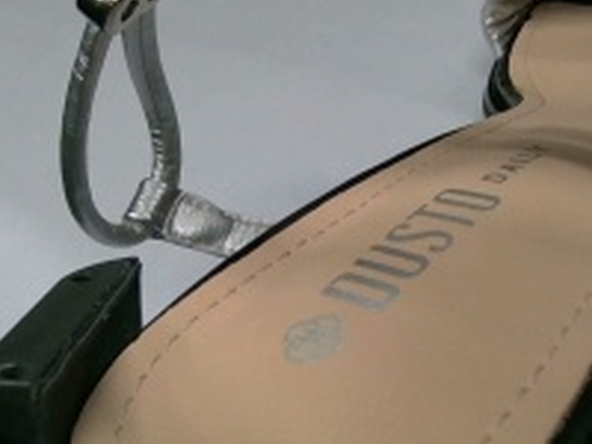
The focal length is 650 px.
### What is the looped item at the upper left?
It is a shiny silver strap.

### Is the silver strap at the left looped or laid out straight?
Bent into a loop.

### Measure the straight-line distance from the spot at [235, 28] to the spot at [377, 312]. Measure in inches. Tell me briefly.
They're about 9 inches apart.

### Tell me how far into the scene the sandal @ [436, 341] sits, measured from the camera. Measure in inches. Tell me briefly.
3 inches or so.

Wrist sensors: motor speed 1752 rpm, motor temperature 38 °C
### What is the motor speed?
1752 rpm

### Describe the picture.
A close-up of a sandal with a tan, stitched insole printed with grey lettering and a silver strap, against a plain pale grey background, with a dark gripper finger at the lower left.

